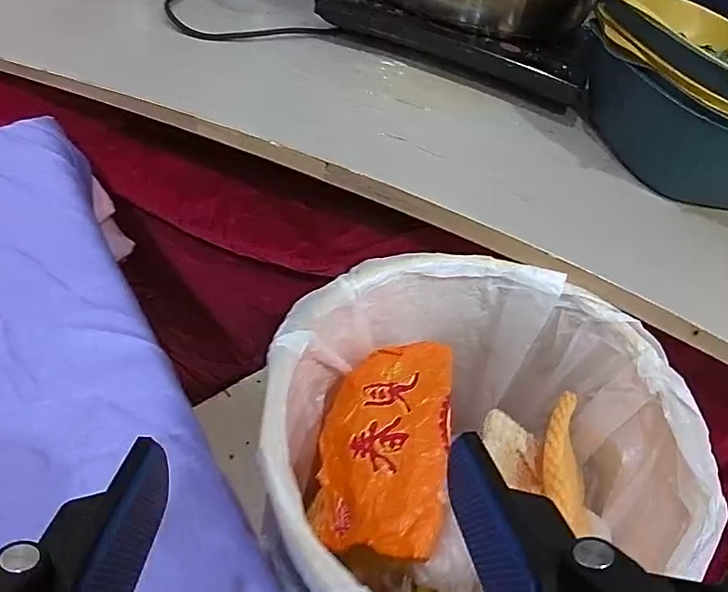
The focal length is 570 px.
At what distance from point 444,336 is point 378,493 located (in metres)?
0.147

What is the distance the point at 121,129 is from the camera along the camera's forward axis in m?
0.546

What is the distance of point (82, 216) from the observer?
1.204 feet

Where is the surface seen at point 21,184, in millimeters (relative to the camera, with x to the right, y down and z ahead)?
(-262, -87, 378)

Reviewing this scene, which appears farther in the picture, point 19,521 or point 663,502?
point 663,502

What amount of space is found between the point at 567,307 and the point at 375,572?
0.204m

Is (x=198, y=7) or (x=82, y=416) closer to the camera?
(x=82, y=416)

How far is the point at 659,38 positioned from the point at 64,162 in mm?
486

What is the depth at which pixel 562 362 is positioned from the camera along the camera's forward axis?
370 mm

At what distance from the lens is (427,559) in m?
0.242

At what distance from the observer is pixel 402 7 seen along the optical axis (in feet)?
1.733

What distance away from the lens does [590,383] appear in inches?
14.02

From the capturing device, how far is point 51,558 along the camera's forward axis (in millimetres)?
70

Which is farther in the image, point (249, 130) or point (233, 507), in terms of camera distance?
point (249, 130)

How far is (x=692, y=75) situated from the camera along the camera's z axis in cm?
35.4

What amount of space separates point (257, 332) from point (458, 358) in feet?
1.014

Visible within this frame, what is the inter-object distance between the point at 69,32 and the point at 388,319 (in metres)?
0.477

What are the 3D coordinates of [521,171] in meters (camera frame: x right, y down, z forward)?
(0.123, -0.095, 0.422)

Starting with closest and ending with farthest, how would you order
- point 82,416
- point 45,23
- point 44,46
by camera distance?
1. point 82,416
2. point 44,46
3. point 45,23

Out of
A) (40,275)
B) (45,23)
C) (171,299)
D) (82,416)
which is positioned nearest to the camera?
(82,416)

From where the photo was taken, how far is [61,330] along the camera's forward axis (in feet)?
0.972

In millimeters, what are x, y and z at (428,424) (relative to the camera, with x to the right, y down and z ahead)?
(34, 66, 290)

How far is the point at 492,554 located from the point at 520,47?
1.710ft
